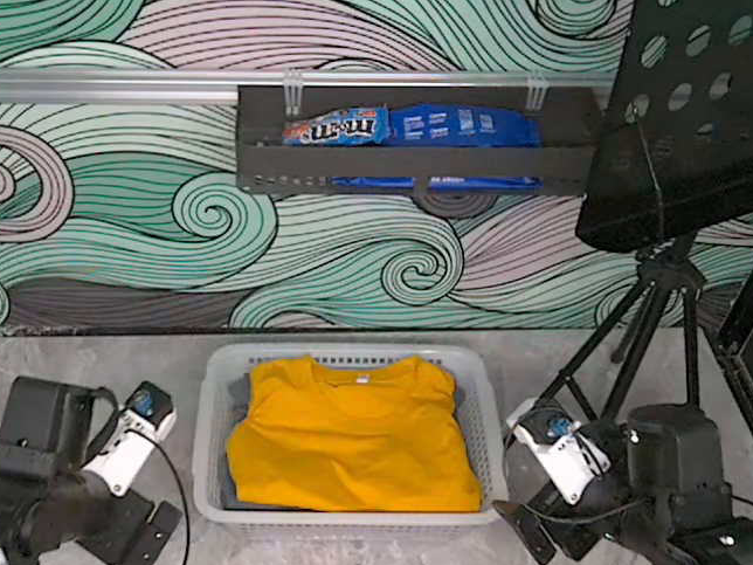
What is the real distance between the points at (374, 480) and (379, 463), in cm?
2.2
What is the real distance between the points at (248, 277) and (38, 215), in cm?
29.5
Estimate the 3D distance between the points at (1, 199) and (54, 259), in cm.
10.7
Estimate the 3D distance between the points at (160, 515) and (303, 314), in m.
0.59
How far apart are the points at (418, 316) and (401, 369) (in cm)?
22.5
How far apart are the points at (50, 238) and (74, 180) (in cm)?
9.9
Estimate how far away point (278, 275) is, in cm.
121.0
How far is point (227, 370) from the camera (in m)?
1.06
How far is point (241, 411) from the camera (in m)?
1.06
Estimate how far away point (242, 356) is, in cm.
108.1
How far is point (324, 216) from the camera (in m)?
1.14
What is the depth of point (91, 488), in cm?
68.1
